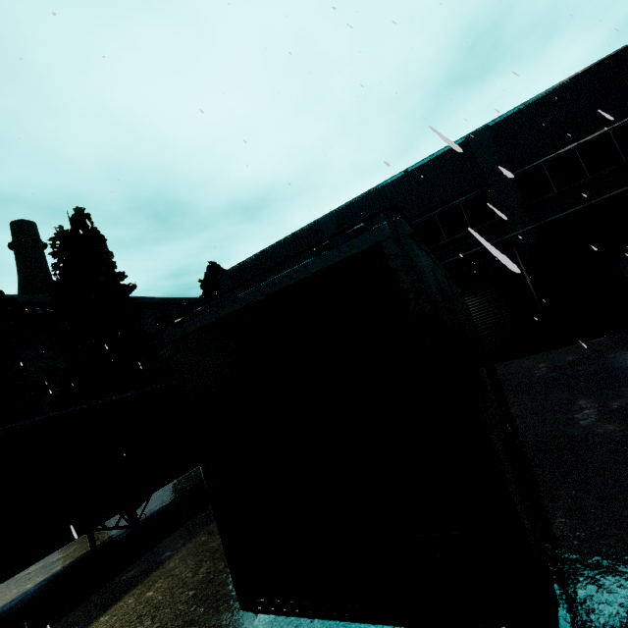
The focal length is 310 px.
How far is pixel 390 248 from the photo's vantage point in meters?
2.02

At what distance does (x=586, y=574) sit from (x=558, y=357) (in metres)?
10.6

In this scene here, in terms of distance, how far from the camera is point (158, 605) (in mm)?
4984

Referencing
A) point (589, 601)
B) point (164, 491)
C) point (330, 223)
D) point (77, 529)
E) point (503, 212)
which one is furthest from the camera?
point (330, 223)

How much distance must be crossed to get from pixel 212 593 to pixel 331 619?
377 cm

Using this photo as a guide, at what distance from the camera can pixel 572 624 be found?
9.02ft

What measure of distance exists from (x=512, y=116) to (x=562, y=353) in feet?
33.8

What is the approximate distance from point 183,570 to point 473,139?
706 inches

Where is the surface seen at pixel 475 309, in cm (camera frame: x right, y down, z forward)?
(761, -21, 1481)

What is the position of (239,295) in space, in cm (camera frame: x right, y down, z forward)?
(-60, -15, 256)

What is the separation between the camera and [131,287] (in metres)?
23.2

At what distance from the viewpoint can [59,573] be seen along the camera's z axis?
296 inches

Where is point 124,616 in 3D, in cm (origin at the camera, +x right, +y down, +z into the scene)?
(-303, 483, 501)

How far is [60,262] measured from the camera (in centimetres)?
1485

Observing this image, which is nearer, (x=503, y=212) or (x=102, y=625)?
(x=102, y=625)

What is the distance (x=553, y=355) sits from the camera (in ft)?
39.7

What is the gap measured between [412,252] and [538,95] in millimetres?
16484

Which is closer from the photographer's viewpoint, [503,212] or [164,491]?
[164,491]

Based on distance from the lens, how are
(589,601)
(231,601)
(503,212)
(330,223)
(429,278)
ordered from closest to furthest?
(429,278)
(589,601)
(231,601)
(503,212)
(330,223)

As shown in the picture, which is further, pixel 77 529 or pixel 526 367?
pixel 526 367

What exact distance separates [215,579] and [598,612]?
200 inches

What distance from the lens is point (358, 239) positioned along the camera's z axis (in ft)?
6.88
